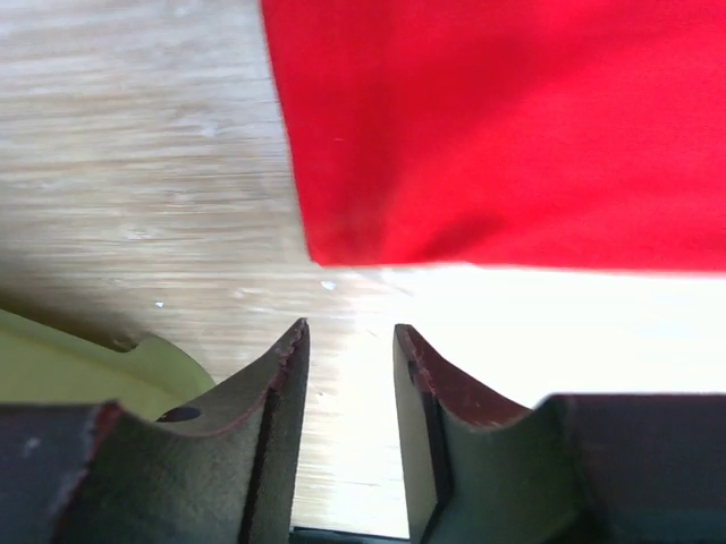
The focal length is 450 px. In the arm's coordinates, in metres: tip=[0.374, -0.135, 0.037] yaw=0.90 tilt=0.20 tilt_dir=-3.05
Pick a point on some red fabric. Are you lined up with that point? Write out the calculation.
Red fabric: at (546, 133)
Spot straight below the gripper: (364, 275)
Gap right in the image ~ 0.050 m
Gap up in the image ~ 0.063 m
Image right, in the arm's axes = (cos(yaw), sin(yaw)) = (cos(0.90), sin(0.90)) = (0.622, 0.783)
Image up, in the arm's axes = (-sin(yaw), cos(yaw)) = (-0.783, 0.622)
Move = gap right * image right + gap up * image up = 0.050 * (0.622, 0.783) + 0.063 * (-0.783, 0.622) = (-0.018, 0.078) m
New position = tip + move = (0.374, -0.135) + (-0.018, 0.078) = (0.356, -0.057) m
Distance to move = sqrt((-0.018)**2 + 0.078**2) = 0.080 m
Lined up (within 0.02 m)? 0.080 >= 0.02, so no
